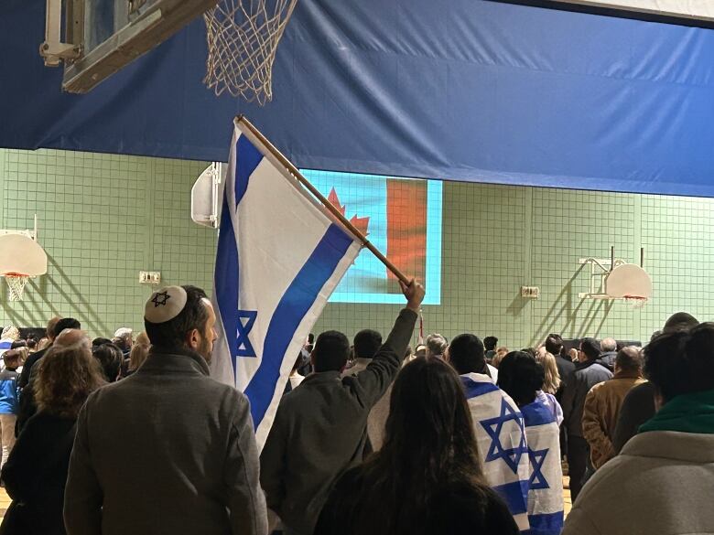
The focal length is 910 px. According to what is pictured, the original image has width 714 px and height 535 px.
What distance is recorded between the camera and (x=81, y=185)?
50.0ft

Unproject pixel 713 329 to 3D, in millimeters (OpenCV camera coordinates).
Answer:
(819, 143, 2080)

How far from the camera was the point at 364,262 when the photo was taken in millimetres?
16516

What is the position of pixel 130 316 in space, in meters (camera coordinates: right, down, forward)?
(-3.86, 0.84, 15.42)

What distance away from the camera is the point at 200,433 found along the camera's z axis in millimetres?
2729

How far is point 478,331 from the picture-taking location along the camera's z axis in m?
17.6

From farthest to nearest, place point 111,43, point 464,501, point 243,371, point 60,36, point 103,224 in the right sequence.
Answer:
point 103,224 → point 60,36 → point 111,43 → point 243,371 → point 464,501

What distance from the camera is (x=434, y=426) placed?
2.09 m

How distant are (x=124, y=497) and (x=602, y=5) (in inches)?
210

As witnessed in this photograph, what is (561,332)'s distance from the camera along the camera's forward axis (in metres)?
18.1

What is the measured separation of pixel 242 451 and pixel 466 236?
15159mm

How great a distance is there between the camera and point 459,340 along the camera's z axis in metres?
4.61

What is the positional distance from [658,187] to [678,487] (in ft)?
21.4

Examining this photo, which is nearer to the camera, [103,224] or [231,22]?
[231,22]

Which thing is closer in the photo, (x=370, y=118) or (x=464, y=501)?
(x=464, y=501)

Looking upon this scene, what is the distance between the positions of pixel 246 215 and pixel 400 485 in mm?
2110

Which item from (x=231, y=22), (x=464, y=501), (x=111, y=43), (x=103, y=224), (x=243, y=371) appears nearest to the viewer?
(x=464, y=501)

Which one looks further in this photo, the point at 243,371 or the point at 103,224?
the point at 103,224

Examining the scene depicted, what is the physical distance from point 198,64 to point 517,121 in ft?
8.84

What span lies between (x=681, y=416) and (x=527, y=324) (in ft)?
53.7

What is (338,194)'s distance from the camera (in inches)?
641

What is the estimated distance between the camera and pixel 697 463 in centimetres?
181

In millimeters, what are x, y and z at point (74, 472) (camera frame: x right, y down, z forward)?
(-896, 651, 2873)
